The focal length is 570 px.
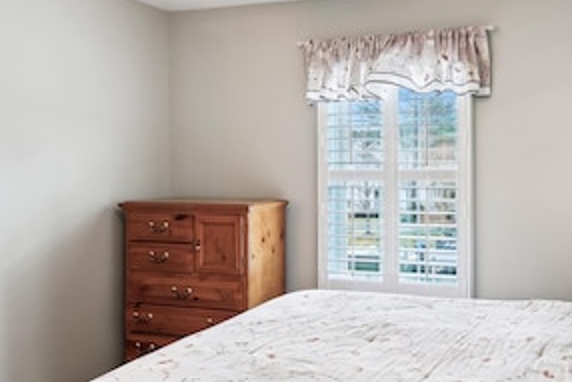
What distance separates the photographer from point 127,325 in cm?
380

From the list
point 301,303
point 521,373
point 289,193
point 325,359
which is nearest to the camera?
point 521,373

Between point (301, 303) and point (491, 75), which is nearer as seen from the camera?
point (301, 303)

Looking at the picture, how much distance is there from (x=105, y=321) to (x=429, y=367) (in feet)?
8.74

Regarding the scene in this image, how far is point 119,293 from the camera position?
158 inches

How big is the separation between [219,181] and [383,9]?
5.38ft

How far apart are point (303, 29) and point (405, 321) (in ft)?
7.49

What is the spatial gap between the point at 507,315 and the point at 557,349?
1.53ft

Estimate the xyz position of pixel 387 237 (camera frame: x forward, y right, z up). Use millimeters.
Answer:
(3623, 668, -297)

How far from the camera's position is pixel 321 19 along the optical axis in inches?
149

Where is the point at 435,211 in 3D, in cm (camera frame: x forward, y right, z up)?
(344, 94, -13)

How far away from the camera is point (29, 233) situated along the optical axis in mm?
3456

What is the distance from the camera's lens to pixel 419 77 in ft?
11.1

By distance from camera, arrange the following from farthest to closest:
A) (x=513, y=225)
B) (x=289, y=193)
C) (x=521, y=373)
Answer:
(x=289, y=193), (x=513, y=225), (x=521, y=373)

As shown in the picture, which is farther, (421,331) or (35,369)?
(35,369)

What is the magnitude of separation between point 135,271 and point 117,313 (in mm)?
413

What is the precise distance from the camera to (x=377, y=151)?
144 inches

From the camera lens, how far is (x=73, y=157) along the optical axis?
368 cm

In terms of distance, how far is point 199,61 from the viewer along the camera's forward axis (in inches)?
167

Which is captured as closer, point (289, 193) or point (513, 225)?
point (513, 225)

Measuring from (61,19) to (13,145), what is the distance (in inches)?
30.9

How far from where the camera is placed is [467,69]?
10.6 feet

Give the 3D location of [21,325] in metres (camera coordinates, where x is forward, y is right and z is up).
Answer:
(3.45, -1.36, -0.71)
